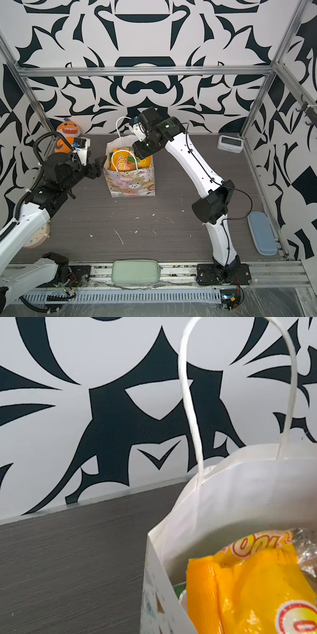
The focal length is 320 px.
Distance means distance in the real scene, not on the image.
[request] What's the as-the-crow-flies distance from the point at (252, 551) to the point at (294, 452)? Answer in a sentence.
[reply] Taking depth into account, the point at (252, 551) and the point at (294, 452) are 8.9 cm apart.
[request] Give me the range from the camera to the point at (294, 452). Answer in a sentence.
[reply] Seen from the camera, the point at (294, 452) lies at a depth of 23.9 cm.
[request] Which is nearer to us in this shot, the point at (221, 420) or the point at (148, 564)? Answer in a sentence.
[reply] The point at (221, 420) and the point at (148, 564) differ in depth, and the closer of them is the point at (148, 564).
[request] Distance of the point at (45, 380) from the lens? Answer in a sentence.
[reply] In this image, the depth of the point at (45, 380) is roughly 46.3 cm.
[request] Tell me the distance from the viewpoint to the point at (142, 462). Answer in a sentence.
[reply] In this image, the depth of the point at (142, 462) is roughly 60.0 cm.
